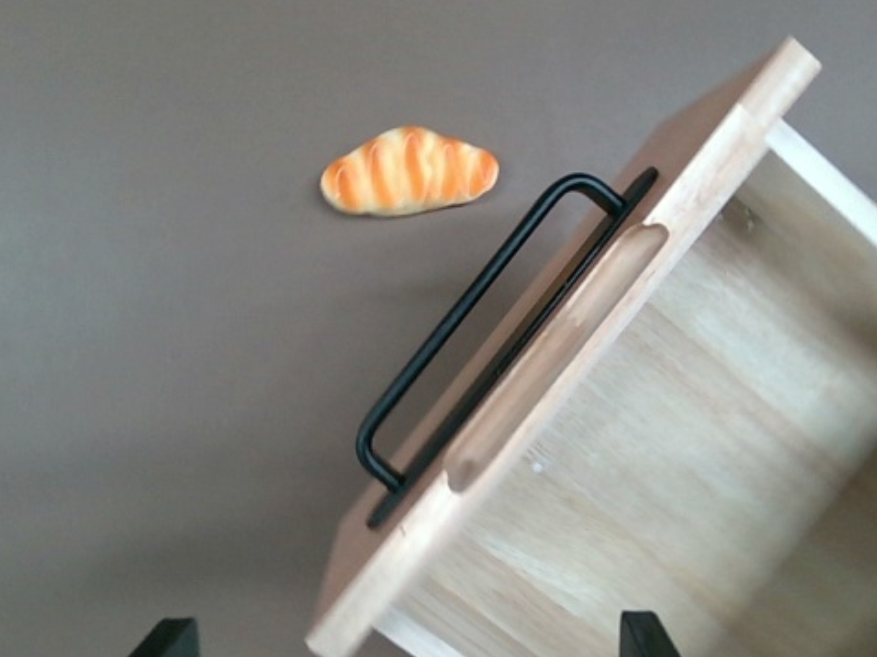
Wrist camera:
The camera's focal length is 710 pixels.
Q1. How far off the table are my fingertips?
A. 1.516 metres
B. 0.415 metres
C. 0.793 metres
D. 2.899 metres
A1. B

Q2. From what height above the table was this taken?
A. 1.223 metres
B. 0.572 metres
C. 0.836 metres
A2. B

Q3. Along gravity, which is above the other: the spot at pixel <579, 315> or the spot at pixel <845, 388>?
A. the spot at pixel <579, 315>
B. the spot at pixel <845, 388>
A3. A

